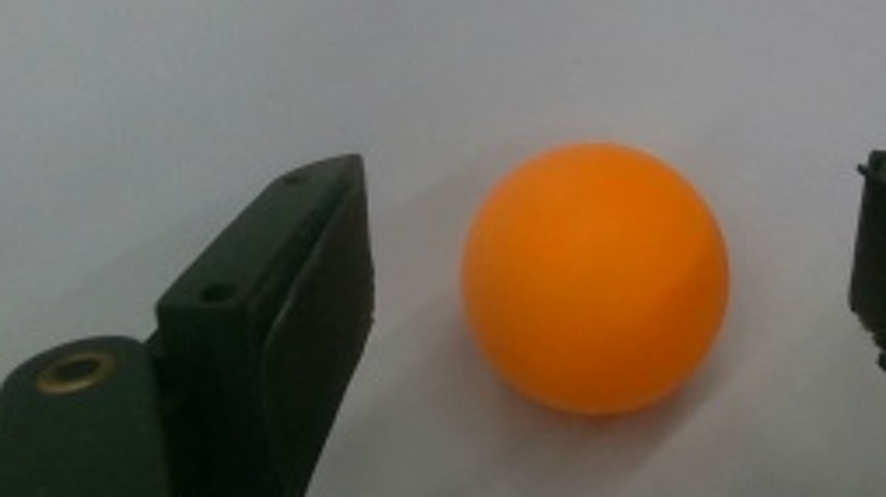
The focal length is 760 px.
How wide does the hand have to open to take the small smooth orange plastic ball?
Approx. 3.7 cm.
